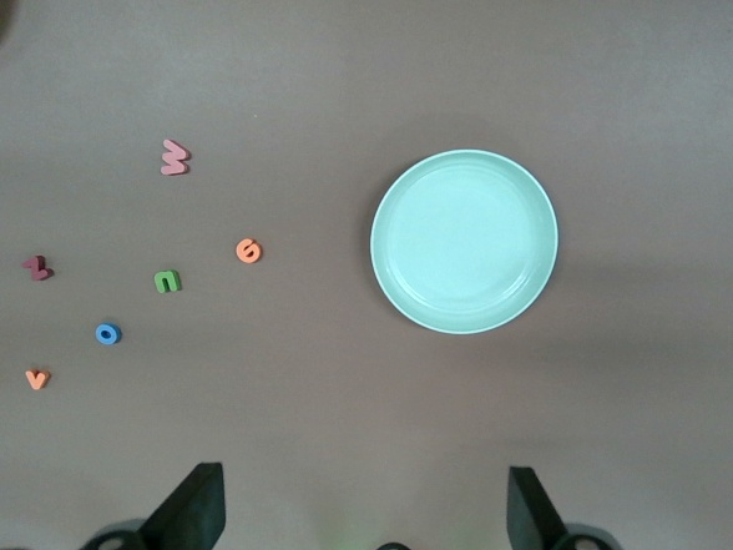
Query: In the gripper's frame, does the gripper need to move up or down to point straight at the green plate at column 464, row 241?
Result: up
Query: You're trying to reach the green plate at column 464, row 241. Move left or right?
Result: right
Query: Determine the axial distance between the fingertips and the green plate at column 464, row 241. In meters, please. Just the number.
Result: 0.379
